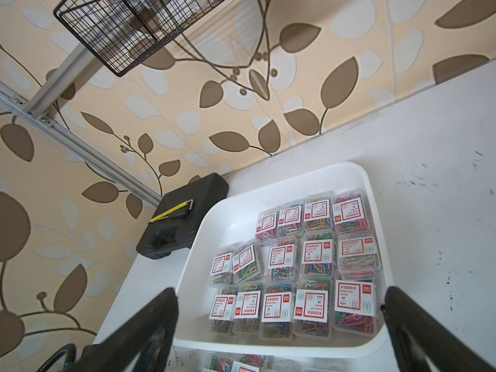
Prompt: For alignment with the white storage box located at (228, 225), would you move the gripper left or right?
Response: Left

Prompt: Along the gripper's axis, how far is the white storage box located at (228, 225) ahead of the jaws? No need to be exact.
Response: 13 inches

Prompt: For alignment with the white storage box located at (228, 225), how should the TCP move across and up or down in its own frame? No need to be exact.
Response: Left: 5 inches, then down: 8 inches

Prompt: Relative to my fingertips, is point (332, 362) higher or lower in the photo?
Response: Lower

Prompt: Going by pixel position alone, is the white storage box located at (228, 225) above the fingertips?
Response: Yes

